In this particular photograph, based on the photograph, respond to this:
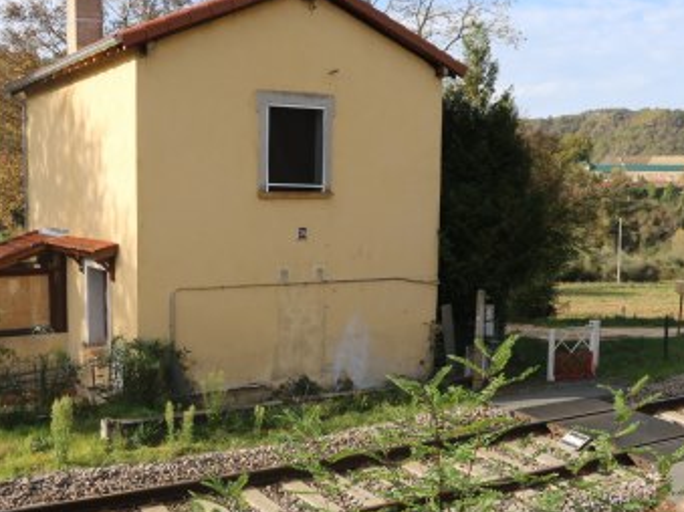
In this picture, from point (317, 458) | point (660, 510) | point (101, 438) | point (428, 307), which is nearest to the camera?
point (317, 458)

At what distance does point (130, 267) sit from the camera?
13.9m

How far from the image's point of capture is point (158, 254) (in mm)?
13909

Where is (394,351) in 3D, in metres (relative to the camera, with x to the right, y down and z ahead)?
(0.93, 1.72, 16.41)

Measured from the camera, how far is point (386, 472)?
4.81 meters

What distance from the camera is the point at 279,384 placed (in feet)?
49.6

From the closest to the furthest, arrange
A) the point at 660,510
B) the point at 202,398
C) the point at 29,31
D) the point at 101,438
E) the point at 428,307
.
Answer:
the point at 660,510
the point at 101,438
the point at 202,398
the point at 428,307
the point at 29,31

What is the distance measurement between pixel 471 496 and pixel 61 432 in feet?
26.8

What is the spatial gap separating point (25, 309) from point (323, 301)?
5.48 meters

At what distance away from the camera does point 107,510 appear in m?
9.46

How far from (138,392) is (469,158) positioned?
804 cm

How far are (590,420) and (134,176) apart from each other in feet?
25.0

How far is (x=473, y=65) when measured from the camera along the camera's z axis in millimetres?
18866

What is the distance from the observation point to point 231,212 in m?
14.6

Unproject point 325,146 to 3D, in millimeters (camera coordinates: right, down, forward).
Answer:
(-278, -1813, 15250)

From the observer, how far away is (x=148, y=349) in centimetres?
1355

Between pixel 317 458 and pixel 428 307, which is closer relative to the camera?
pixel 317 458

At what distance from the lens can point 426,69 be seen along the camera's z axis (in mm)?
16370

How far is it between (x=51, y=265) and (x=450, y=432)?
12961 mm

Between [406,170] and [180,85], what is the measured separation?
4.44 meters

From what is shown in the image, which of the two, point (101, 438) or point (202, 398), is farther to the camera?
point (202, 398)

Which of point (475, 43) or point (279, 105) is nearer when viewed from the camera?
point (279, 105)

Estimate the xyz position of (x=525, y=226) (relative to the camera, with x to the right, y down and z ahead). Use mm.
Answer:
(3450, -541, 17535)
